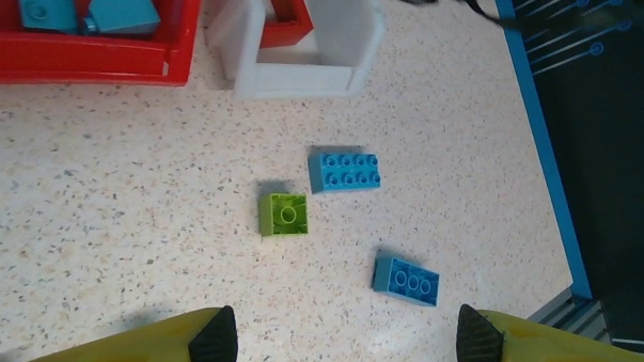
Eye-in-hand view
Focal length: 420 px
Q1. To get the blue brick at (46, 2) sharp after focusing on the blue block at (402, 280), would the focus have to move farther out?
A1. no

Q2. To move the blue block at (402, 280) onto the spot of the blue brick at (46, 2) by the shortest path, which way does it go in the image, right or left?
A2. left

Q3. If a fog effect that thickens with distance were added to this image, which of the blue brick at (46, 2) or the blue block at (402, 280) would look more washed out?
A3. the blue block

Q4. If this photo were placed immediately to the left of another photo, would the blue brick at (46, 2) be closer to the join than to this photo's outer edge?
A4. no

